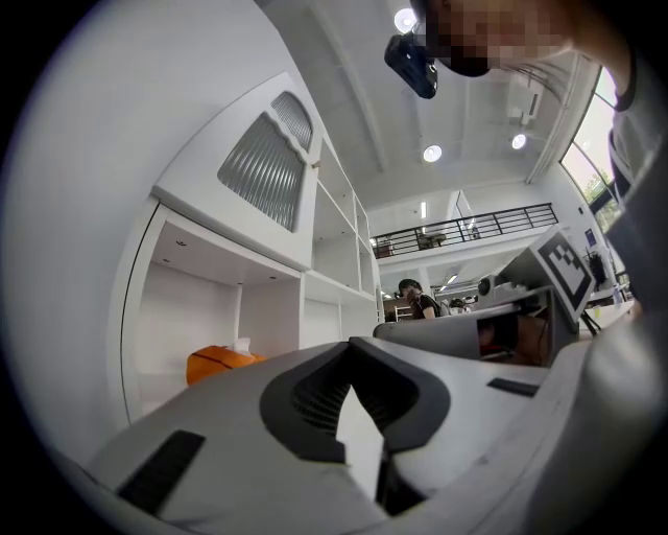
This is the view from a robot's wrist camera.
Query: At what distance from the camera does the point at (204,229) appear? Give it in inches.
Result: 6.5 in
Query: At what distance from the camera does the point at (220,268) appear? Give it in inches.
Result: 10.1 in
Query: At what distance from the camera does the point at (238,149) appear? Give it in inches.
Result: 8.1 in
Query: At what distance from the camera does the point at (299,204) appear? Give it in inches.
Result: 14.4 in
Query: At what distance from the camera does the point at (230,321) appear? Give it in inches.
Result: 14.2 in
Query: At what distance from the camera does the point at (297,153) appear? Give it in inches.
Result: 14.9 in
